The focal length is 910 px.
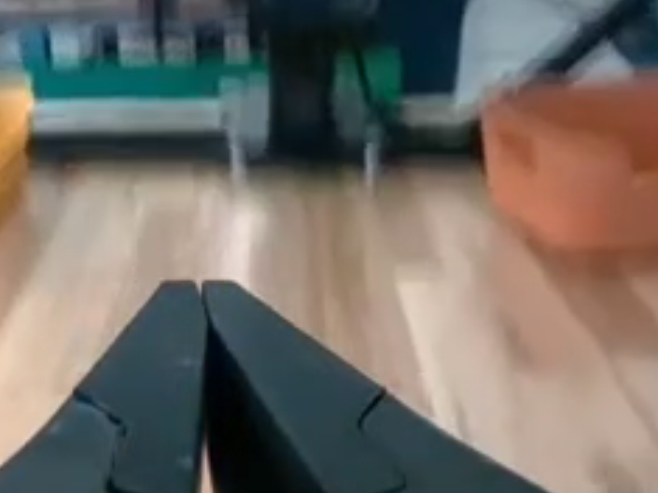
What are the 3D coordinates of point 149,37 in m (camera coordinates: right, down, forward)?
(-0.352, -0.413, 1.747)

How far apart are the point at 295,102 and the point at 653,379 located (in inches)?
14.53

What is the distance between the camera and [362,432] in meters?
0.072

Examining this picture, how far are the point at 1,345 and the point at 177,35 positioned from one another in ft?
4.506

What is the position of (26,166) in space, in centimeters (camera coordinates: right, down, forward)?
(-25.9, -6.8, 74.8)

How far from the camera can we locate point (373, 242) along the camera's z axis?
0.622m

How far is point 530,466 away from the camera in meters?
0.415

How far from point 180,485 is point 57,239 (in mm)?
577

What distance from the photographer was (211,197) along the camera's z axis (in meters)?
0.691

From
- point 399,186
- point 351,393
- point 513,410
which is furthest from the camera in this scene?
point 399,186

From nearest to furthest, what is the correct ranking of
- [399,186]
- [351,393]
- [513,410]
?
1. [351,393]
2. [513,410]
3. [399,186]

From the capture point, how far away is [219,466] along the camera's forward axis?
92 millimetres

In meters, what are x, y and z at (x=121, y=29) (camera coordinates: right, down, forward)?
(-0.408, -0.430, 1.739)

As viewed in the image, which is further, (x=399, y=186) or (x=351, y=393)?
(x=399, y=186)

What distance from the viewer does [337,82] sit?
2.535ft

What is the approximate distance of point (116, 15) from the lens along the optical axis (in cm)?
171.3

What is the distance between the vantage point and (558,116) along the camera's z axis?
689 mm

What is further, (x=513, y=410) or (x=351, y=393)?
(x=513, y=410)

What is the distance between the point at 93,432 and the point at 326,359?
25 millimetres

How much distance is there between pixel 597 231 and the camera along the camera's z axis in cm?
58.5

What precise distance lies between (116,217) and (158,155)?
0.440ft
